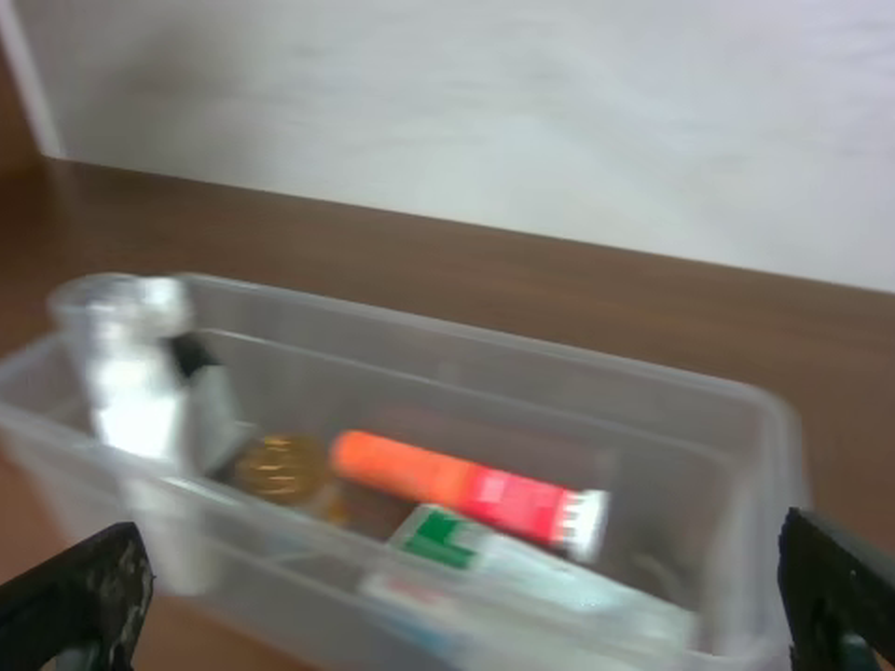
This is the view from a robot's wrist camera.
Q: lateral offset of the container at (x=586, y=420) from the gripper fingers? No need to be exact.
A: 3 inches right
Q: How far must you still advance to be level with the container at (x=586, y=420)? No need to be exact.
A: 7 inches
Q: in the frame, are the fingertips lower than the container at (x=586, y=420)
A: yes
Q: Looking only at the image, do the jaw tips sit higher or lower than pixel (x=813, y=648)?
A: higher
